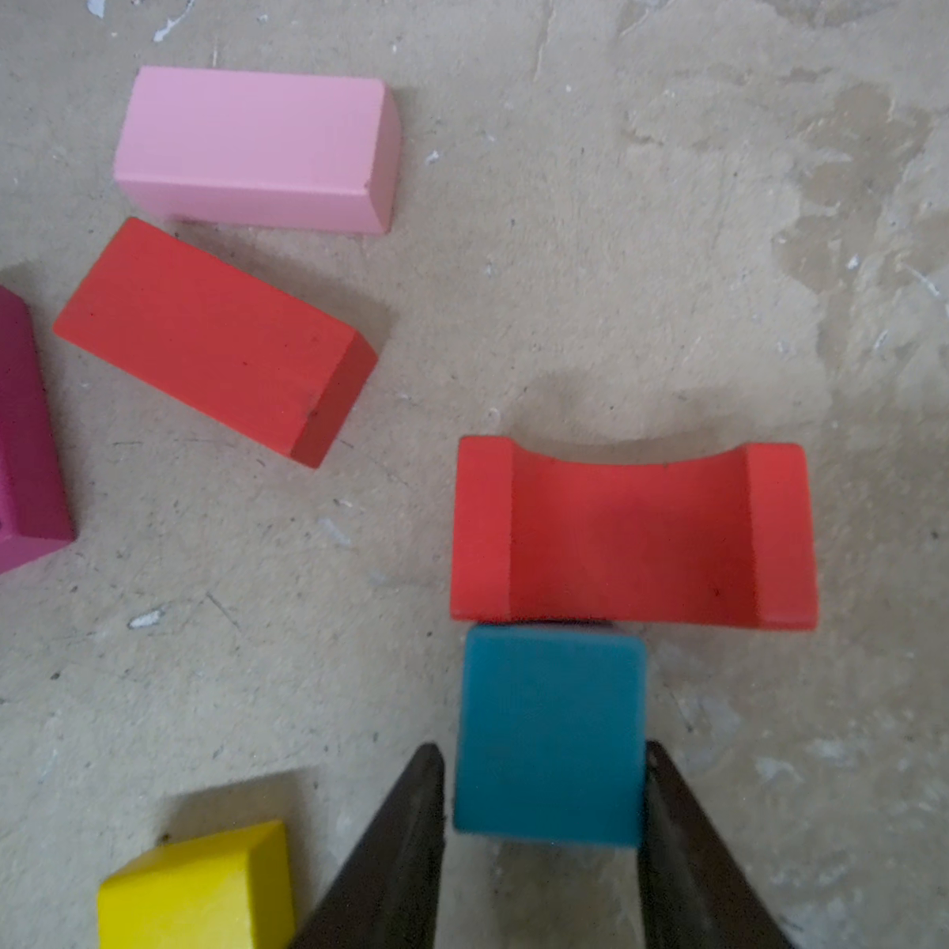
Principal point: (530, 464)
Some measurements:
in camera coordinates (x right, y down, z forward), what is the position of the pink bar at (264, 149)? use cm. -> (-6.1, -6.9, 12.1)
